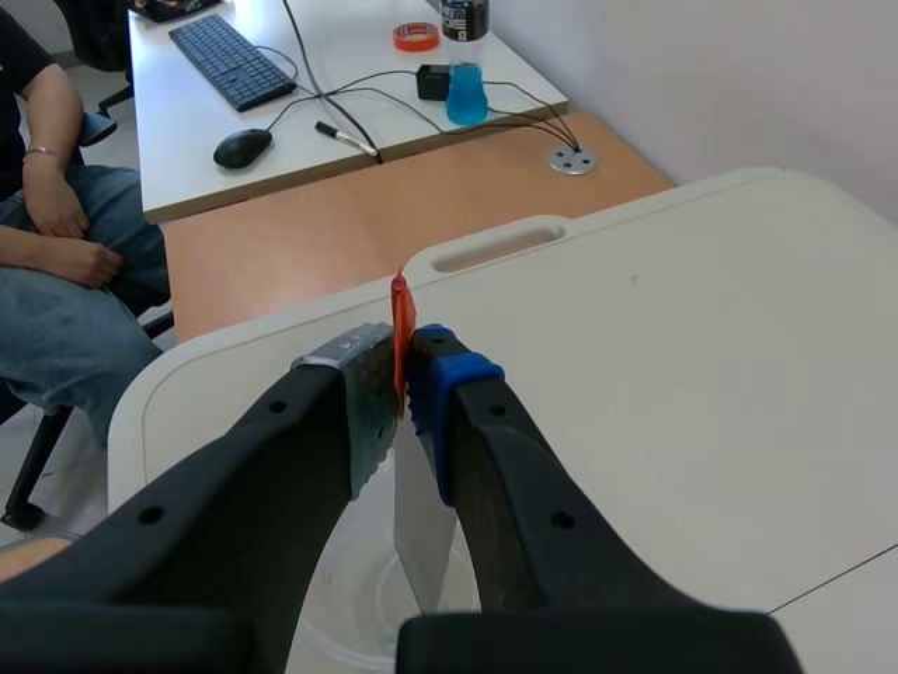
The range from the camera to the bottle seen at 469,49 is 81 centimeters.
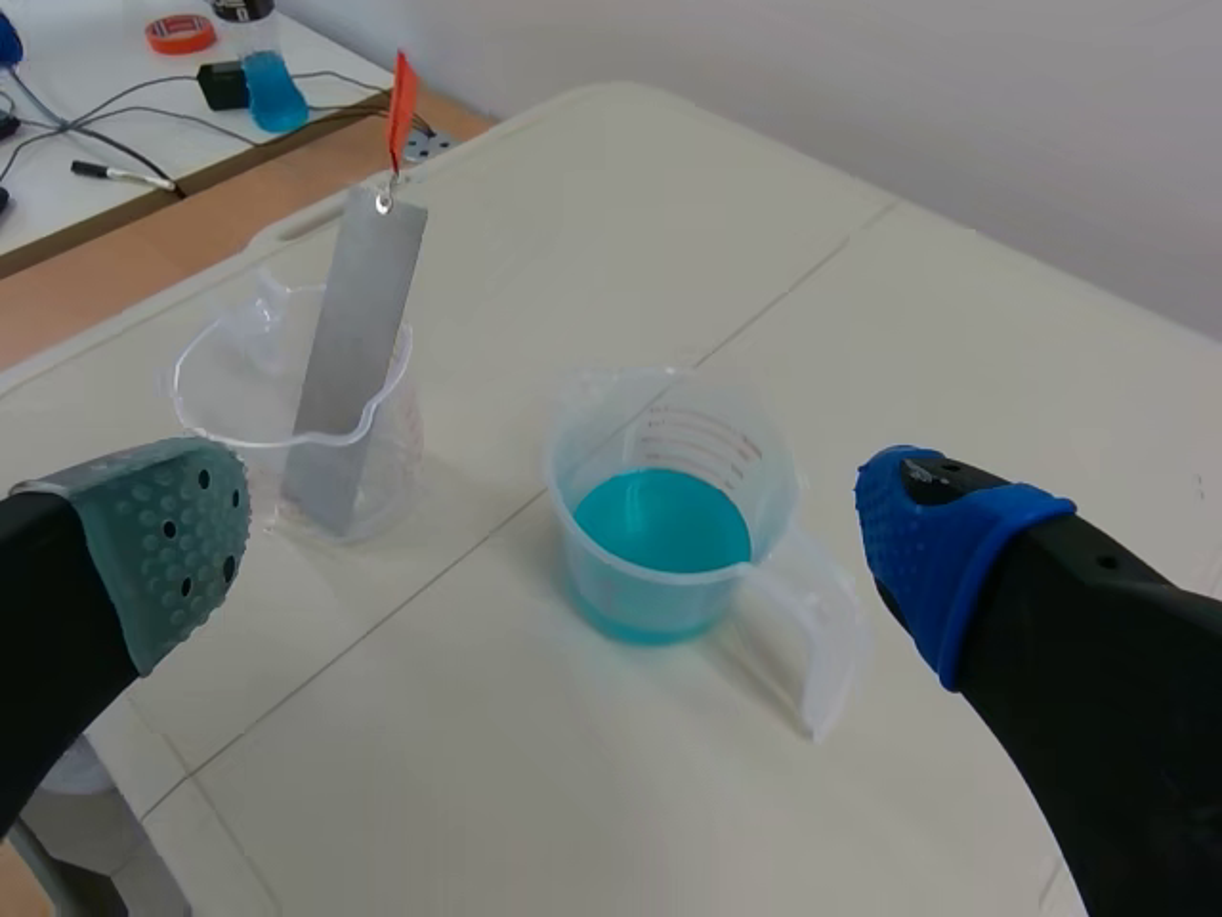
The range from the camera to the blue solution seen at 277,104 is 93 centimeters.
